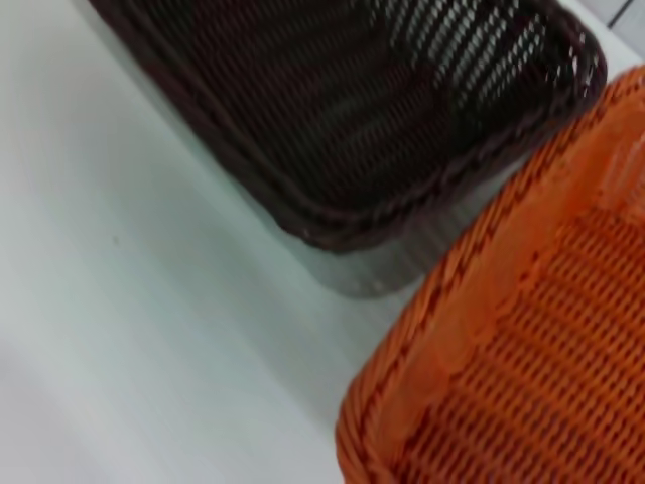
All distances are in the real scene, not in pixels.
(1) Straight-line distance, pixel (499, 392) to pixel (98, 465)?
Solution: 199 millimetres
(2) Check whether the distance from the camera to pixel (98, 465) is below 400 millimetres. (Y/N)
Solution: Y
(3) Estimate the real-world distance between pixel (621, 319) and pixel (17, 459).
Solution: 319 millimetres
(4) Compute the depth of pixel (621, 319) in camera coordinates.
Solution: 350 millimetres
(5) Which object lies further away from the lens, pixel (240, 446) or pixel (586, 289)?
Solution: pixel (586, 289)
